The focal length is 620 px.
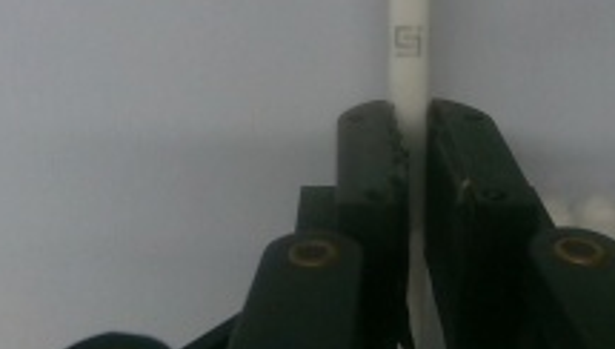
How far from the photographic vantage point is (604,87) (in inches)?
4.40

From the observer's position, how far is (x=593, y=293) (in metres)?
0.06

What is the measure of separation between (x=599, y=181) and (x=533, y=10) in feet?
0.11

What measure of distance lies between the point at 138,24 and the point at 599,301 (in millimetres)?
97

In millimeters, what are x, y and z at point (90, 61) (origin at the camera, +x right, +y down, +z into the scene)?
(-43, -23, 125)

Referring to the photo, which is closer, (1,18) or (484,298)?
(484,298)

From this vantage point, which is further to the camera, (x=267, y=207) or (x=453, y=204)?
(x=267, y=207)

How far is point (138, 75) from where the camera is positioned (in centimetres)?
12.4

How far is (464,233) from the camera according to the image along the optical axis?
2.90 inches

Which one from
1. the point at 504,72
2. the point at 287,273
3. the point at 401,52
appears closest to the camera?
the point at 287,273

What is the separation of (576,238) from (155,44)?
87 millimetres

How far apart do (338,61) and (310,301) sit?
65 mm

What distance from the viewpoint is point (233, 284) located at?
0.12 meters

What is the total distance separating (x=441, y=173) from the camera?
0.08 meters

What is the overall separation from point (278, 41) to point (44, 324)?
0.07 meters

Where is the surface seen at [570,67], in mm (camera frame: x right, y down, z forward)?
(49, -20, 112)

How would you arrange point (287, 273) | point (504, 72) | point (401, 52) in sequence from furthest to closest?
1. point (504, 72)
2. point (401, 52)
3. point (287, 273)

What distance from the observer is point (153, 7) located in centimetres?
12.2

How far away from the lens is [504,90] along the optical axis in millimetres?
114

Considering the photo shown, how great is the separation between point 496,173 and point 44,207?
93 mm

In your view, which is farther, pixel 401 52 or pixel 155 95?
pixel 155 95

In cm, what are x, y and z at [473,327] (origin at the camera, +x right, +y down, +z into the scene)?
(2.0, 1.9, 7.7)

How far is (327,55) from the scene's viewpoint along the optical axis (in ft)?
0.39
